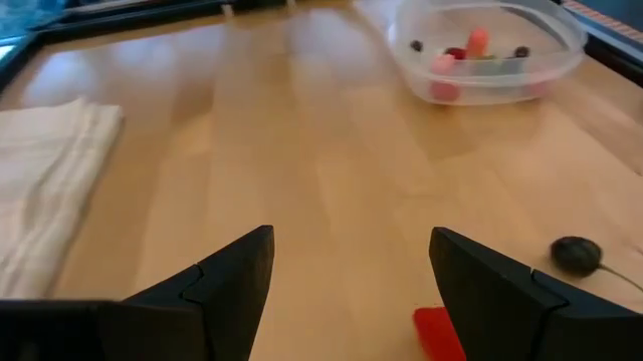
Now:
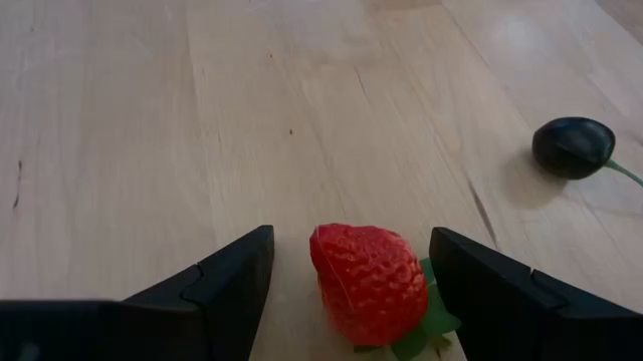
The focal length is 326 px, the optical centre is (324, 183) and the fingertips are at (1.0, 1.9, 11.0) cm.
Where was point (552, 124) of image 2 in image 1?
[561, 240]
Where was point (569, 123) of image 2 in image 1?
[571, 241]
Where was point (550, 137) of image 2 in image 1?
[560, 249]
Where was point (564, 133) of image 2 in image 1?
[569, 247]
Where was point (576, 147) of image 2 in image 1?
[576, 257]
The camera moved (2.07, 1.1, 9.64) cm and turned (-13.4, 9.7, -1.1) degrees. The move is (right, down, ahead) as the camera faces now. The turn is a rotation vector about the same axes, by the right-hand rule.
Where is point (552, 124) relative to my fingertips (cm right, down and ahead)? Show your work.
Match in image 1: (561, 240)
Lens distortion: small
Corrected for the turn = (561, 240) rotated by (13.4, -9.7, 1.1) degrees = (482, 165)
Shift in x = 482 - 552 = -70 px
Pixels from centre = 482 - 324 = 158 px
Depth = (focal length × move right - pixels from centre × move ahead) / shift = (326 × 2.07 - 158 × 9.64) / (-70) = (674.82 - 1523.12) / (-70) = -848.3 / (-70) = 12.1 cm
Right of the camera = (x - centre x) × depth / focal length = (552 - 324) × 12.1 / 326 = 8.5 cm
Down from the camera = (y - centre y) × depth / focal length = (124 - 183) × 12.1 / 326 = -2.2 cm
From the fingertips = (right, down, depth) - fingertips = (8.5, -2.2, 12.1) - (1.0, 1.9, 11.0) = (7.5, -4.1, 1.1) cm
Between the fingers? no
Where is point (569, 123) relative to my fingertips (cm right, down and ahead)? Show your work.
Match in image 1: (571, 241)
Lens distortion: small
Corrected for the turn = (571, 241) rotated by (13.4, -9.7, 1.1) degrees = (490, 166)
Shift in x = 490 - 569 = -79 px
Pixels from centre = 490 - 324 = 166 px
Depth = (focal length × move right - pixels from centre × move ahead) / shift = (326 × 2.07 - 166 × 9.64) / (-79) = (674.82 - 1600.24) / (-79) = -925.42 / (-79) = 11.7 cm
Right of the camera = (x - centre x) × depth / focal length = (569 - 324) × 11.7 / 326 = 8.8 cm
Down from the camera = (y - centre y) × depth / focal length = (123 - 183) × 11.7 / 326 = -2.2 cm
From the fingertips = (right, down, depth) - fingertips = (8.8, -2.2, 11.7) - (1.0, 1.9, 11.0) = (7.8, -4.1, 0.7) cm
Between the fingers? no
